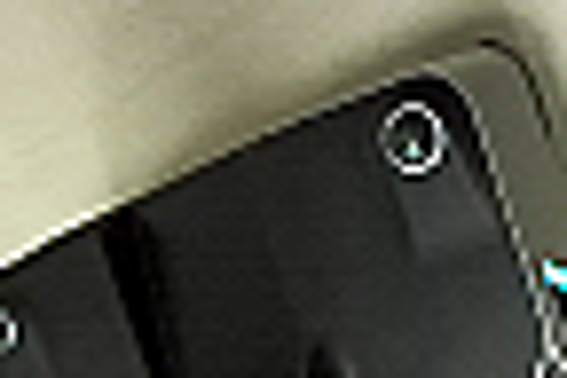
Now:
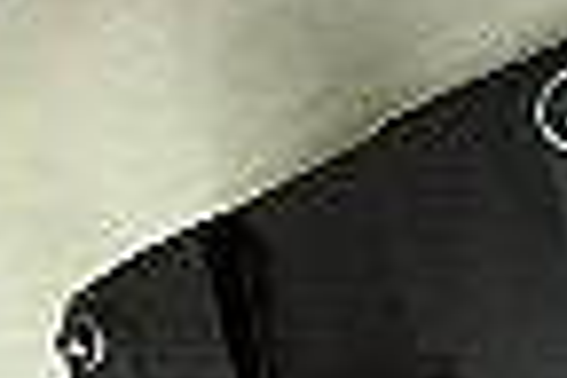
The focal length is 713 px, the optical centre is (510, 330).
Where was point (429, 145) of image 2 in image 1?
[295, 162]
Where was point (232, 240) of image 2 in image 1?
[128, 230]
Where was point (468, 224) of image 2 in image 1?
[332, 228]
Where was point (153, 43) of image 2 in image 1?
[24, 21]
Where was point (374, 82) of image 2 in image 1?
[248, 69]
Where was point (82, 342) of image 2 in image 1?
out of view
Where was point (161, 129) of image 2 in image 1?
[41, 107]
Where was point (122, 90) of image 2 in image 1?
out of view
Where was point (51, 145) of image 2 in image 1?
out of view
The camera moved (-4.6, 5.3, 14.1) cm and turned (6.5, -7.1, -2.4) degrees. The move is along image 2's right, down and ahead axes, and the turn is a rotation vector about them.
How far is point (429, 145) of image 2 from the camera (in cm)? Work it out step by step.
Match in image 1: (295, 162)
Lens distortion: small
With the camera's turn undone = (295, 162) rotated by (-6.5, 7.1, 2.4) degrees = (397, 242)
Shift in y = 242 - 145 = 97 px
Pixels from centre = 242 - 330 = -88 px
Depth = (focal length * move down - pixels from centre * move ahead) / shift = (713 * 5.3 - (-88) * 14.1) / 97 = (3778.9 - (-1240.8)) / 97 = 5019.7 / 97 = 51.7 cm
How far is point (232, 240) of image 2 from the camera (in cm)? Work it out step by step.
Match in image 1: (128, 230)
Lens distortion: small
With the camera's turn undone = (128, 230) rotated by (-6.5, 7.1, 2.4) degrees = (241, 302)
Shift in y = 302 - 240 = 62 px
Pixels from centre = 302 - 330 = -28 px
Depth = (focal length * move down - pixels from centre * move ahead) / shift = (713 * 5.3 - (-28) * 14.1) / 62 = (3778.9 - (-394.8)) / 62 = 4173.7 / 62 = 67.3 cm
